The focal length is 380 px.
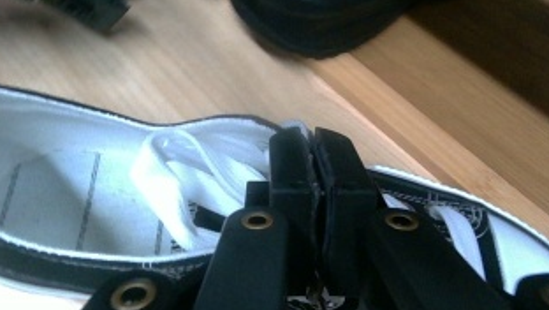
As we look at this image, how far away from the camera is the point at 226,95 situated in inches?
8.72

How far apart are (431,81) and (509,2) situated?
10.2 cm

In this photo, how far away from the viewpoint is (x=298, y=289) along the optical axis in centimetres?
8.3

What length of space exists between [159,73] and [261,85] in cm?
6.1

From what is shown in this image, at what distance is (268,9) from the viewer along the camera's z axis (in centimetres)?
20.1

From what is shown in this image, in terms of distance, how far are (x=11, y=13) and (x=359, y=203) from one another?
267 millimetres

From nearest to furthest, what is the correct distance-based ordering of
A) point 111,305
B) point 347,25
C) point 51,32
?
point 111,305 < point 347,25 < point 51,32

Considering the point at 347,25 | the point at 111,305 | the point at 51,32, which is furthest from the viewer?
the point at 51,32

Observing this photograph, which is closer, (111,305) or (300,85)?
(111,305)

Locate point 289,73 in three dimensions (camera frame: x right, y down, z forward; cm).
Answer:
(0.9, -5.0, 23.2)

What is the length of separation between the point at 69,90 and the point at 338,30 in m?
0.16

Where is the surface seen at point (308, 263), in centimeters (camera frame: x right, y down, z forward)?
(0.7, 2.3, 8.2)

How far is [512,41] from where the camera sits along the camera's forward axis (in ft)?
0.83

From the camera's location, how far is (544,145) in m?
0.22

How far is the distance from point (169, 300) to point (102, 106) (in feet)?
0.60

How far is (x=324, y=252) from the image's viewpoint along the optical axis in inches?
3.27

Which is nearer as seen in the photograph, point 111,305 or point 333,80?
point 111,305

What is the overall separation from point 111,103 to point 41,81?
0.04 meters

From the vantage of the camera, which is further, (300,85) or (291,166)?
(300,85)

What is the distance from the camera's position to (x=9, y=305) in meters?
0.17

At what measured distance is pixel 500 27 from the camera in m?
0.26

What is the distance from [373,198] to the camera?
7.9cm

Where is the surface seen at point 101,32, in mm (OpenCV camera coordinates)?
(-109, -77, 237)
